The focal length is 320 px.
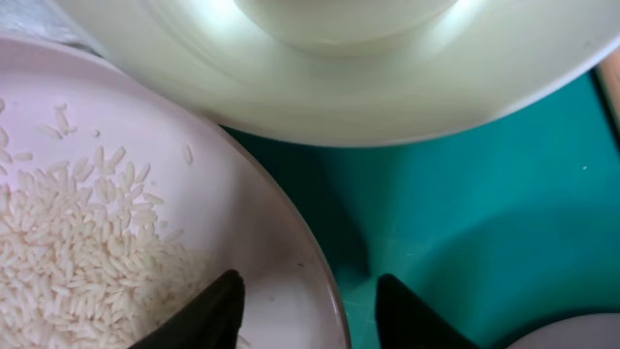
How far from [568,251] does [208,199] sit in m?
0.119

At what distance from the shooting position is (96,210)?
0.317 feet

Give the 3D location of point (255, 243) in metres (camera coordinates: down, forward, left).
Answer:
(0.021, 0.099, 0.017)

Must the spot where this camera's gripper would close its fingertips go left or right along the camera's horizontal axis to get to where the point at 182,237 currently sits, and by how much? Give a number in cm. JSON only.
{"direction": "left", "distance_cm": 3.9}

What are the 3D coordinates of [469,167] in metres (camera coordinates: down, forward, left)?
(-0.003, 0.099, -0.050)

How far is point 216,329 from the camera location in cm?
7.1

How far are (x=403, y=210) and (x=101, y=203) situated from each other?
0.312 ft

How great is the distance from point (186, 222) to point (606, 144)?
0.134 metres

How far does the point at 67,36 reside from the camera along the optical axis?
0.084m

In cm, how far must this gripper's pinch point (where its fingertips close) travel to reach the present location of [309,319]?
1.5

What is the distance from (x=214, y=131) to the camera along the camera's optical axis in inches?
3.65

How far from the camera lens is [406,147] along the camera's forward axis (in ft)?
0.321

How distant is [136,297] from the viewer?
0.330ft

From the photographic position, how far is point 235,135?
0.321 ft

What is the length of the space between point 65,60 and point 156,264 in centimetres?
6.4

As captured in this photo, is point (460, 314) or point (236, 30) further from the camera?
point (460, 314)

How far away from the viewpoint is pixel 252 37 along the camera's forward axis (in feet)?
0.294

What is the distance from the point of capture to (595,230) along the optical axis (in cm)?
10.3

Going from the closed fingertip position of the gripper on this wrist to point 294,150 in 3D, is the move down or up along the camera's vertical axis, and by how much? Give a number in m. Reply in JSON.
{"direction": "up", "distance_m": 0.041}

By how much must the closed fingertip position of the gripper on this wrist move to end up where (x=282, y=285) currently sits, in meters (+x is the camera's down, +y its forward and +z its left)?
(0.002, 0.006, 0.008)

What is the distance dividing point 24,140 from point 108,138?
0.081 ft

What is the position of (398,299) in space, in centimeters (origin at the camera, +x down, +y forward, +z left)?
(3.0, 7.5, -2.1)

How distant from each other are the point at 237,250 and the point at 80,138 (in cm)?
5.8
